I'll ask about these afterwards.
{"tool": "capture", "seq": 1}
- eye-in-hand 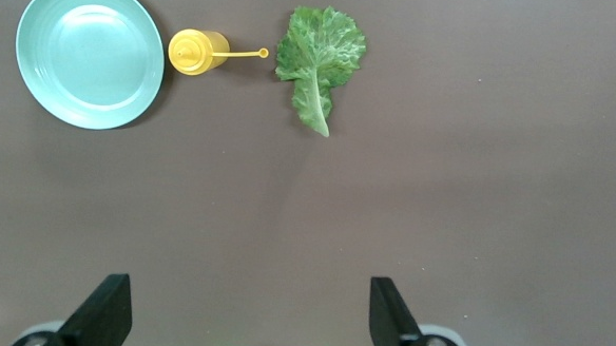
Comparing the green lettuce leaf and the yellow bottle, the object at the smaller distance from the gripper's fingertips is the yellow bottle.
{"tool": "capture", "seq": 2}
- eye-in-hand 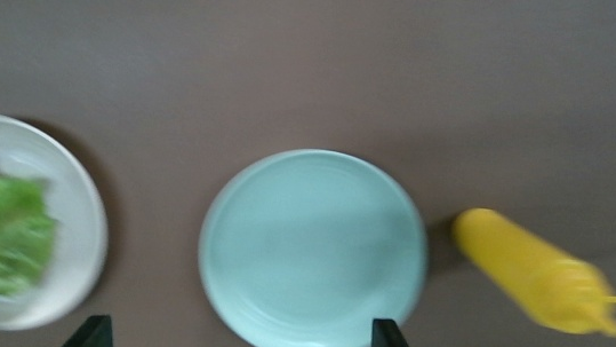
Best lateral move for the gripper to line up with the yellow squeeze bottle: right.
